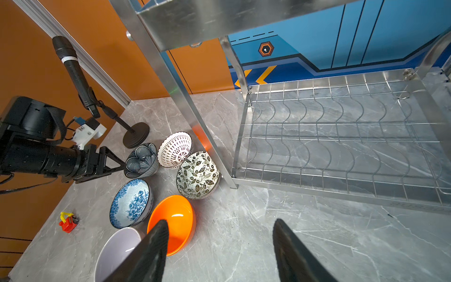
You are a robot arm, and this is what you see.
Along the camera's viewing axis, the leaf-patterned bowl at pixel (198, 178) is 430 millimeters out.
A string stretched from the leaf-patterned bowl at pixel (198, 178) to the small red toy at pixel (68, 223) would measure 431 millimeters.
Between the orange bowl at pixel (174, 209) and the small red toy at pixel (68, 223), the one that lies farther from the camera is the small red toy.
Physically, the small red toy at pixel (68, 223) is about 60 millimeters in length.
